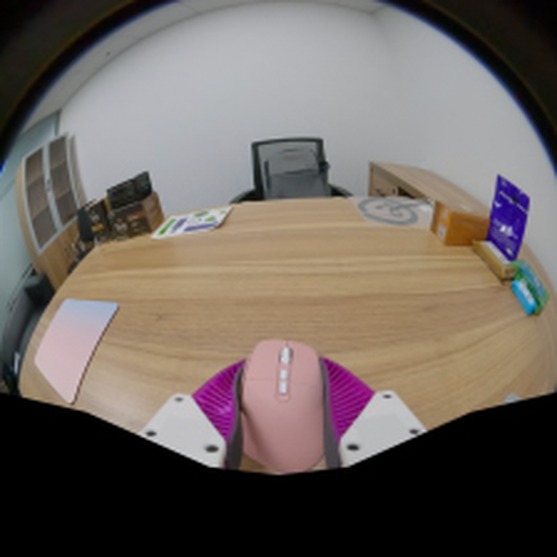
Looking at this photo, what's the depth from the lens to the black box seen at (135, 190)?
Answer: 44.7 centimetres.
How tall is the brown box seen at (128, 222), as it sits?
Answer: 8.1 centimetres.
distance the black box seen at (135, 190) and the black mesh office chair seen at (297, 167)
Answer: 83.3 centimetres.
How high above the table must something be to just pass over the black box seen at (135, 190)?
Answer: 15.8 centimetres.
